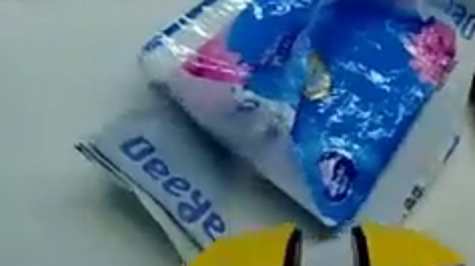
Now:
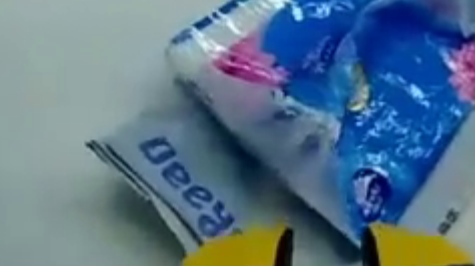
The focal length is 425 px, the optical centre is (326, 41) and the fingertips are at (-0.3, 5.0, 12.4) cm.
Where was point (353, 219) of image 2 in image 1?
[319, 198]
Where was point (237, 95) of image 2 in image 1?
[204, 93]
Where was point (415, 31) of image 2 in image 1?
[376, 19]
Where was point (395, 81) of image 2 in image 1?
[356, 68]
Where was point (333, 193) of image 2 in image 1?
[297, 174]
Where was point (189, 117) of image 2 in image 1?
[164, 115]
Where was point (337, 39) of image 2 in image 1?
[294, 33]
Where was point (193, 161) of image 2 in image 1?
[170, 155]
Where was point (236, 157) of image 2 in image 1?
[209, 149]
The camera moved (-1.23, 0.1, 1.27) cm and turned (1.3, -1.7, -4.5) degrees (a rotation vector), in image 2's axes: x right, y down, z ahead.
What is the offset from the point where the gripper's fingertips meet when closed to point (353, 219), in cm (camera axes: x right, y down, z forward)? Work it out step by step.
Match in image 1: (319, 198)
Lens distortion: too large to triangulate
Estimated depth ~ 13.8 cm
Right of the camera ~ 1.0 cm
Down from the camera ~ 6.2 cm
From the fingertips = (right, down, depth) - fingertips = (1.0, 6.2, 13.8) - (-0.3, 5.0, 12.4) = (1.3, 1.2, 1.4) cm
Would closing now pinch that exact spot? maybe
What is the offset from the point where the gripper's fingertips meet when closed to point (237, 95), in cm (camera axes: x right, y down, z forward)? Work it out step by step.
Match in image 1: (204, 93)
Lens distortion: too large to triangulate
Estimated depth ~ 13.9 cm
Right of the camera = (x - centre x) * depth / focal length = (237 - 326) * 13.9 / 425 = -2.9 cm
Down from the camera = (y - centre y) * depth / focal length = (95 - 41) * 13.9 / 425 = 1.8 cm
From the fingertips = (right, down, depth) - fingertips = (-2.9, 1.8, 13.9) - (-0.3, 5.0, 12.4) = (-2.6, -3.2, 1.5) cm
Would closing now pinch that exact spot? no
